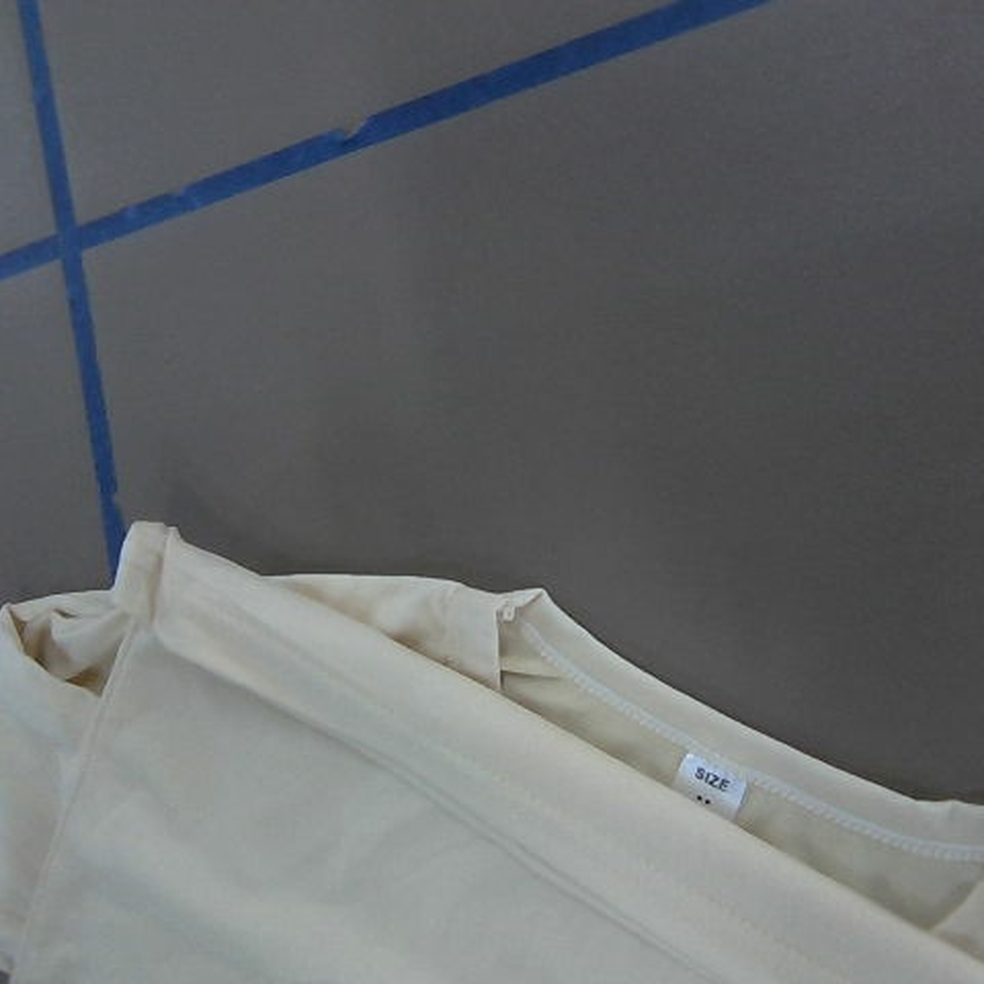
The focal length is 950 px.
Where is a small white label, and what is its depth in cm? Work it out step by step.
Position in the image: (708, 784)
Endpoints: (679, 771), (740, 801)
Apparent span = √((740 - 679)² + (801 - 771)²) = 68 px
True span ≈ 2.0 cm
Distance = focal length × true span / apparent span = 950 × 2.0 / 68 = 27.9 cm
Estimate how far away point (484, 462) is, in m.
0.31
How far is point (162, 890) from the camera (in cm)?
35.0
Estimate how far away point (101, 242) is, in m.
0.36
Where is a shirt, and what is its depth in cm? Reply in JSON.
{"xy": [298, 777], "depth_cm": 33.1}
